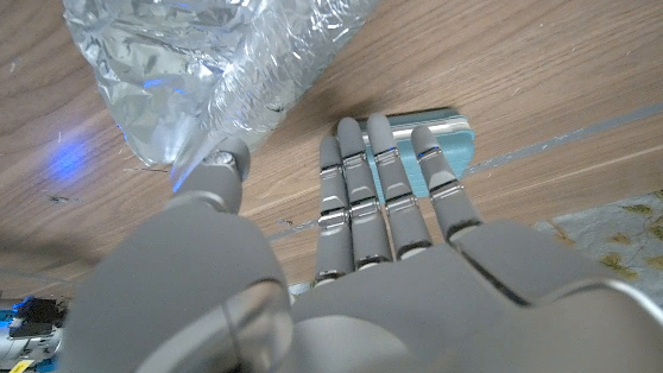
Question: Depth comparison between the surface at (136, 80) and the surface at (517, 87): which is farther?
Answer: The surface at (517, 87) is further away.

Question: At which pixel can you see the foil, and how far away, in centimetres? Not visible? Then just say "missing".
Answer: (212, 49), 17 cm

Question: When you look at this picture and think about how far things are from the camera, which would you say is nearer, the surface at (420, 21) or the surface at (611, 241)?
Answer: Closer: the surface at (420, 21)

